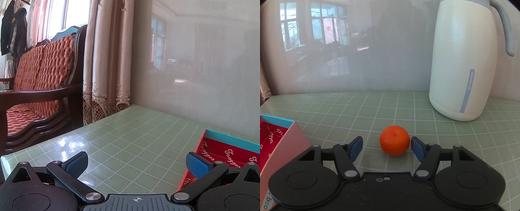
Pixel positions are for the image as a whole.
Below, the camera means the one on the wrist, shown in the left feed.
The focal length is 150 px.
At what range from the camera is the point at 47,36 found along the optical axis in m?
1.50

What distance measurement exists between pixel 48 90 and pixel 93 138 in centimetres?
36.5

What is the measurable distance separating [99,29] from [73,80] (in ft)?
0.95

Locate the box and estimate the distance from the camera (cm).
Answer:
[236,141], 26.9 cm

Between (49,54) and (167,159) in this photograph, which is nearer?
(167,159)

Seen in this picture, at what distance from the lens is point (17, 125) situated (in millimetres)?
638

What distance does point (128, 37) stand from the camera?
58.1cm

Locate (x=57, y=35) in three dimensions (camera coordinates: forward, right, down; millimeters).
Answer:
(927, -539, -524)

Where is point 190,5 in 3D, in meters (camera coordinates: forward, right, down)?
(0.462, 0.227, -0.400)

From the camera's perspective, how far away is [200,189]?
6.0 centimetres

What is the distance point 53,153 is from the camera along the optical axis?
279 mm

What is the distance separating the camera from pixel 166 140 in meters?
0.36

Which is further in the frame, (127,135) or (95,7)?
(95,7)

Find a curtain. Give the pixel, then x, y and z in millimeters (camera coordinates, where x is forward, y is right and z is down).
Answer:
(105,58), at (589, -101, -192)

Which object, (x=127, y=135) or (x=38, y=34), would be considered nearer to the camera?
(x=127, y=135)

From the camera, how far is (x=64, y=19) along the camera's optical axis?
114.6cm

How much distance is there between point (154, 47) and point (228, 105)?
1.233ft

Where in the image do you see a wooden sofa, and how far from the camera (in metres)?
(36, 82), 0.958 metres

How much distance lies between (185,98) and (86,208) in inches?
22.02

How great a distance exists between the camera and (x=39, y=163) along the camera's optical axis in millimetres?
244
